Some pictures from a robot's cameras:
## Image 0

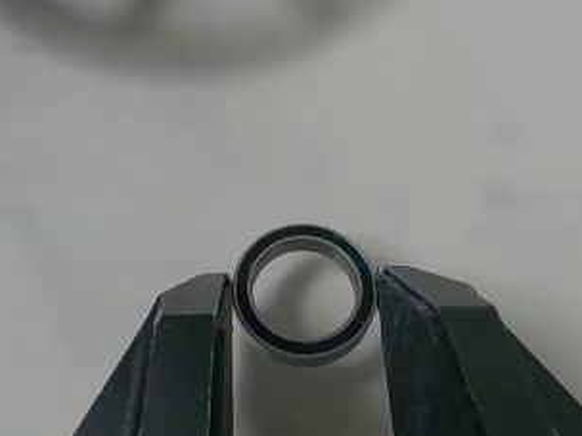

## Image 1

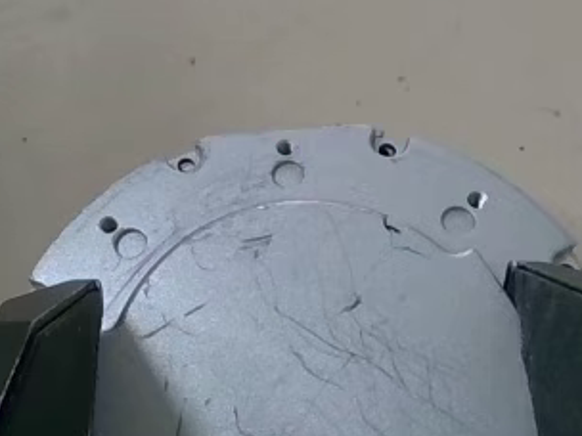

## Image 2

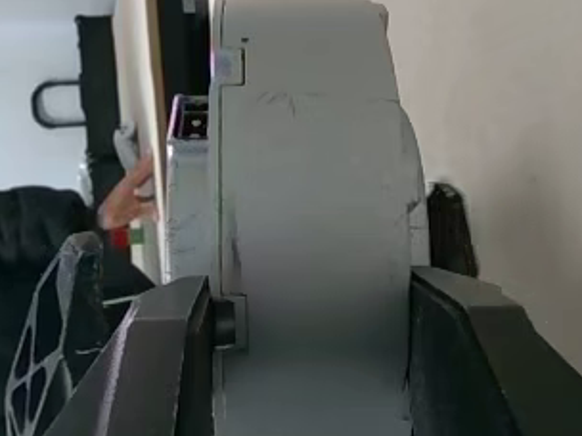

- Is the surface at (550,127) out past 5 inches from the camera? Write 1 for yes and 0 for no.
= 1
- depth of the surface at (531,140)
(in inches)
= 7.8
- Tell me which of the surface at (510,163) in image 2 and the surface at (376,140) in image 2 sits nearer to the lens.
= surface at (376,140) in image 2
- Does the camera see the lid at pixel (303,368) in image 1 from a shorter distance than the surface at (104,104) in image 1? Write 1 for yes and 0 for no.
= 1
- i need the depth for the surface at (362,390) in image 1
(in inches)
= 3.8
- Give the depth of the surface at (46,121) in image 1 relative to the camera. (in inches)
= 6.0
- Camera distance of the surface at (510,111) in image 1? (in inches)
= 6.0
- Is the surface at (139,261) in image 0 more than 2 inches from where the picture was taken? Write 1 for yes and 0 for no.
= 1
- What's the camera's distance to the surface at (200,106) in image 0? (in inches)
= 5.4
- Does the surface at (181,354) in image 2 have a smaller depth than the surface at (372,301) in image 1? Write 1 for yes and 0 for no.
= 1
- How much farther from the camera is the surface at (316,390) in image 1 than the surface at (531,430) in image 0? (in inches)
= 1.1
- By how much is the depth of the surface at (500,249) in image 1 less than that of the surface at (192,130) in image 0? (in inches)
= 1.1
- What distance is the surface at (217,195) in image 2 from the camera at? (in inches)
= 3.7
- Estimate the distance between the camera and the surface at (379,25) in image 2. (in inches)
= 4.6
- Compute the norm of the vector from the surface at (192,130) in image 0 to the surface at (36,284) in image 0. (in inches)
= 1.5
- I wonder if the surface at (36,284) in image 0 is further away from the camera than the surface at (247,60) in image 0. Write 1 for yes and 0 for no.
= 0
